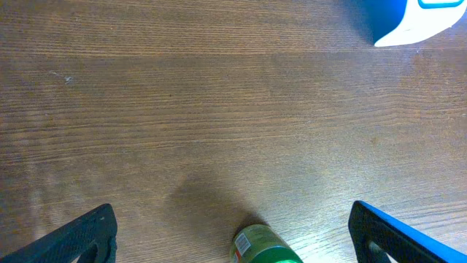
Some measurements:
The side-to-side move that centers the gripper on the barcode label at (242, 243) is 1.1 cm to the right.
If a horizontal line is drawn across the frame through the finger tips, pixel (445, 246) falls below it.
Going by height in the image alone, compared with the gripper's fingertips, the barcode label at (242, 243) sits lower.
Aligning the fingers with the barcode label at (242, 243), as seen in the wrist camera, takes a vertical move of 15.6 cm down.
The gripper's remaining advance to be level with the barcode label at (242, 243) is 11.2 cm.
